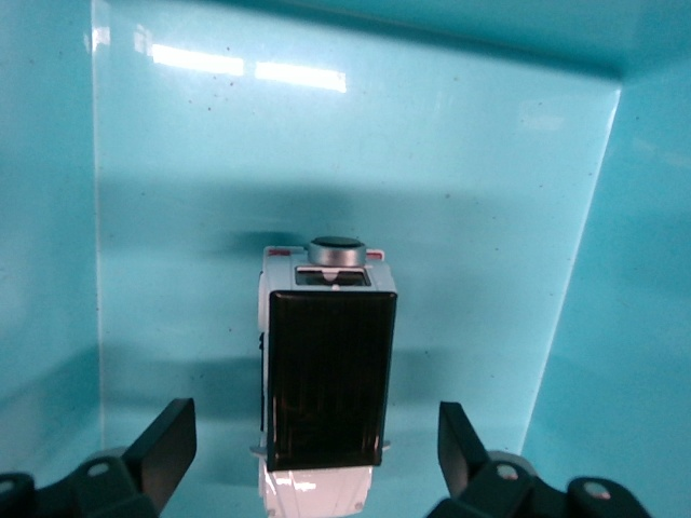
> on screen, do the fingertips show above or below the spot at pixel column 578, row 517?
above
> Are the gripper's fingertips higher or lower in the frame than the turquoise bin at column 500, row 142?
lower
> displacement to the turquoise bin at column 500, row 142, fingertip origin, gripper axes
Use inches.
3.1 right, 4.3 up, 1.3 forward
